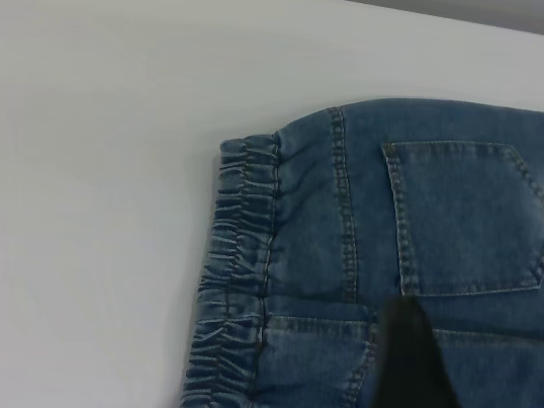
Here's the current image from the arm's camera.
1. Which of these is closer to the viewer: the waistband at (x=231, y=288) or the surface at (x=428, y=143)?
The waistband at (x=231, y=288)
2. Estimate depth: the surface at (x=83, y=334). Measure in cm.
Approximately 39.3 cm
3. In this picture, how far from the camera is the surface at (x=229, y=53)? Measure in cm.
Approximately 50.5 cm
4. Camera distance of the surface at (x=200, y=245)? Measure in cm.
Approximately 43.1 cm
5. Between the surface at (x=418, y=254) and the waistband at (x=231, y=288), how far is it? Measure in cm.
Approximately 14.1 cm
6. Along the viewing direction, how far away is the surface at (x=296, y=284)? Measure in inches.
Approximately 16.1 in
